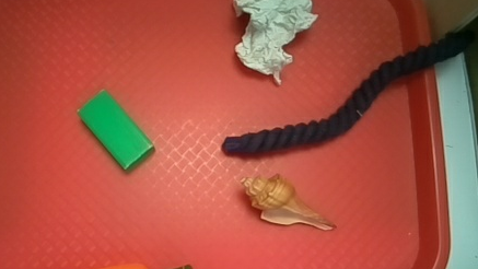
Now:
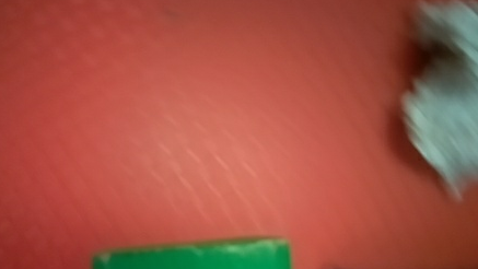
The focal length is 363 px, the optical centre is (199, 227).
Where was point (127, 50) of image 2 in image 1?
[99, 64]
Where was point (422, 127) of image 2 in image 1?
[246, 54]
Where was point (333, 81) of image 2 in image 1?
[199, 49]
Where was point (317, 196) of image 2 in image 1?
[207, 104]
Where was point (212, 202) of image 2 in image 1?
[155, 120]
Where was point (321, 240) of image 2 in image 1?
[214, 124]
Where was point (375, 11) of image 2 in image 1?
[212, 9]
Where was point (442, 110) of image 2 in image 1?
[253, 43]
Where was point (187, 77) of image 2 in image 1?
[129, 67]
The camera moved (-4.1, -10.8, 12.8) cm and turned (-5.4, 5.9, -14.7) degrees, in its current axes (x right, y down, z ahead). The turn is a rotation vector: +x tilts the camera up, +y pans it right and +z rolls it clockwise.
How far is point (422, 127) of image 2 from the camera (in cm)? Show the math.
Same point in image 1: (246, 54)
Lens distortion: too large to triangulate
Depth ≈ 13.1 cm
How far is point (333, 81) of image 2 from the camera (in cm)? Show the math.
Same point in image 1: (199, 49)
Lens distortion: small
Without the rotation = (199, 49) rotated by (5.4, -5.9, 14.7) degrees = (213, 6)
Shift in x = 213 - 333 = -120 px
Pixels from centre = 213 - 199 = 14 px
Depth = (focal length * move right - pixels from centre * move ahead) / shift = (363 * (-4.1) - 14 * 12.8) / (-120) = (-1488.3 - 179.2) / (-120) = -1667.5 / (-120) = 13.9 cm
